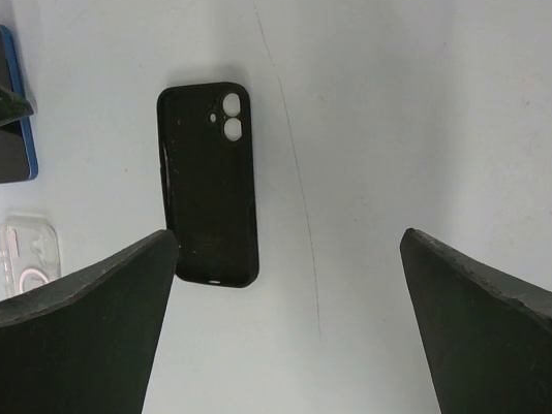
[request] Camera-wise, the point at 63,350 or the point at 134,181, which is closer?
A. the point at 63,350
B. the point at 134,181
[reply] A. the point at 63,350
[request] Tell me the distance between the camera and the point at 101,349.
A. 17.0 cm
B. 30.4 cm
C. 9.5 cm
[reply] C. 9.5 cm
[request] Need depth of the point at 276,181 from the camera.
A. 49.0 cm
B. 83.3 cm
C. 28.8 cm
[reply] C. 28.8 cm
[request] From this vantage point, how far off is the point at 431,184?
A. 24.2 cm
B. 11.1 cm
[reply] A. 24.2 cm
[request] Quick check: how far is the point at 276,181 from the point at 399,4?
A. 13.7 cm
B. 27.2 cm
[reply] A. 13.7 cm
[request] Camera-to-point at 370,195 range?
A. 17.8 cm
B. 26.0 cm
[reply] B. 26.0 cm
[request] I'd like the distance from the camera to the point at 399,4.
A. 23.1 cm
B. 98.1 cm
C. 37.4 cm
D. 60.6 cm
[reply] A. 23.1 cm
